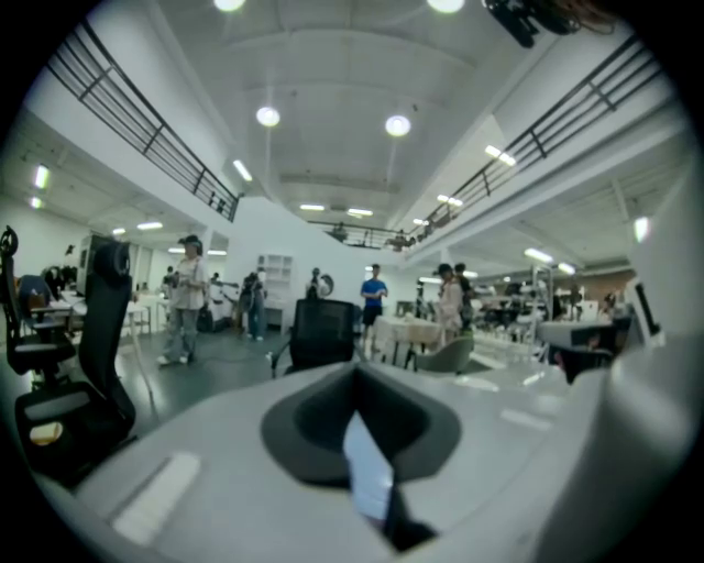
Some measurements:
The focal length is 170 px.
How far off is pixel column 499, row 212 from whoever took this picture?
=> 2.040 metres
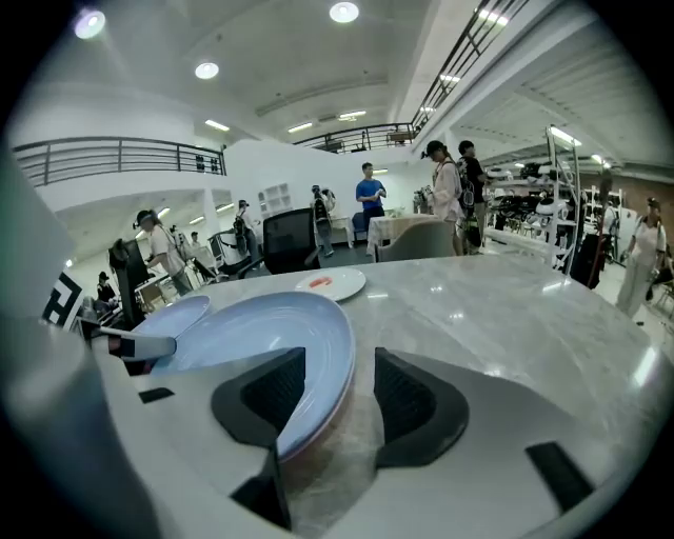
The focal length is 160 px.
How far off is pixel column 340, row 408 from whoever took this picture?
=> 0.114 metres
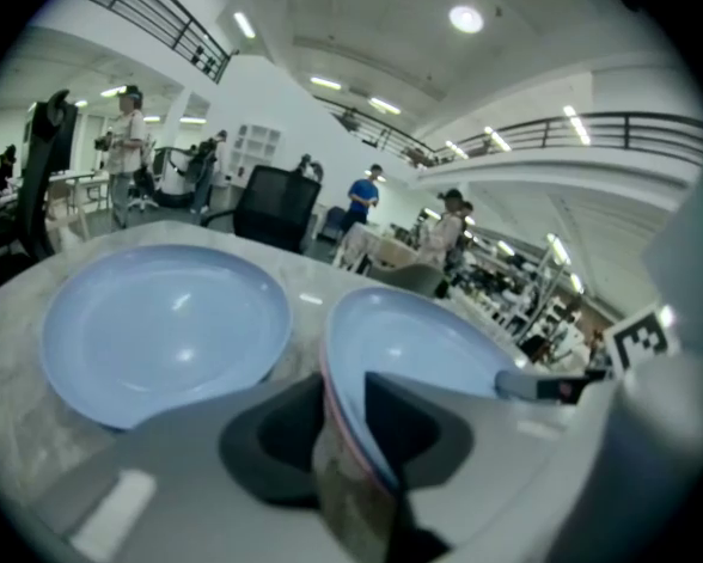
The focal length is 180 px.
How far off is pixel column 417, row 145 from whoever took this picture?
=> 5.069 metres
